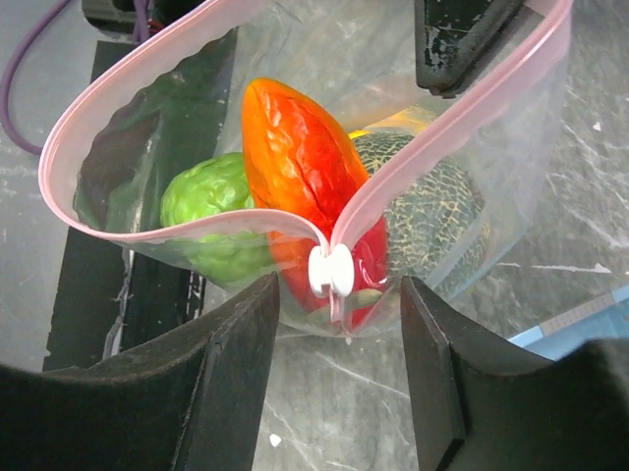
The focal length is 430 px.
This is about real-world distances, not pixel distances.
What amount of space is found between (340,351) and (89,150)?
11.28 inches

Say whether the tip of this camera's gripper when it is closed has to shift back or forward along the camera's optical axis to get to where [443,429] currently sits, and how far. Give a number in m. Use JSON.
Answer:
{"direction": "back", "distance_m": 0.074}

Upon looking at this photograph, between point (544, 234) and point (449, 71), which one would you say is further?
point (544, 234)

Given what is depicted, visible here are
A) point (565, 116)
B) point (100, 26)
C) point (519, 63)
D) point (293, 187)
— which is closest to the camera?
point (519, 63)

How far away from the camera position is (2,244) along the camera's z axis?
38.6cm

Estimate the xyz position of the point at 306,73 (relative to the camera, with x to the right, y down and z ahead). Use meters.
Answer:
(-0.008, -0.174, 0.457)

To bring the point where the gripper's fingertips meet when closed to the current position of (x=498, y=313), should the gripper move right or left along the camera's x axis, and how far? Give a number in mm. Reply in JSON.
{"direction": "right", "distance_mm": 181}

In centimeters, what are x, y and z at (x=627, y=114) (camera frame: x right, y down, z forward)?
(39.4, -15.3, 49.7)

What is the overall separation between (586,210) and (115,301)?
0.50 m

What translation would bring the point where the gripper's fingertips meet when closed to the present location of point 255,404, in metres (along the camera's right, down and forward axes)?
(-0.025, 0.028, -0.031)

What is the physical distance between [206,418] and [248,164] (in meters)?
0.11

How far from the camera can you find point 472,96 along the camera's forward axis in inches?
4.51

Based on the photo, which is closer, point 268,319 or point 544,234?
point 268,319

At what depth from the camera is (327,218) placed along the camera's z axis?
154mm

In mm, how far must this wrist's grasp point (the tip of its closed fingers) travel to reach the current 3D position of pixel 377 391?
280

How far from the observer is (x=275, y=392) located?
0.38 metres

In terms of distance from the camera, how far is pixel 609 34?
522mm

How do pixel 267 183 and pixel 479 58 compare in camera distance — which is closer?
pixel 479 58

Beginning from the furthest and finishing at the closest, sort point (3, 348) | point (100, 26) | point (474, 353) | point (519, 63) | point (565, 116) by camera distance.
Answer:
1. point (565, 116)
2. point (100, 26)
3. point (3, 348)
4. point (519, 63)
5. point (474, 353)

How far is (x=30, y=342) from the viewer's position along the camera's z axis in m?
0.37

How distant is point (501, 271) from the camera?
0.43 meters

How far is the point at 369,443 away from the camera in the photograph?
38.3 centimetres

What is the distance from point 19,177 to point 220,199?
0.986 feet

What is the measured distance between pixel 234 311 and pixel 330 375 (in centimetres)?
30.5

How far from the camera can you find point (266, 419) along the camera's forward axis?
37.9cm

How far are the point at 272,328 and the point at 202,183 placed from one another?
89mm

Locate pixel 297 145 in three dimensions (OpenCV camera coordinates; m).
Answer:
(-0.006, -0.033, 0.159)
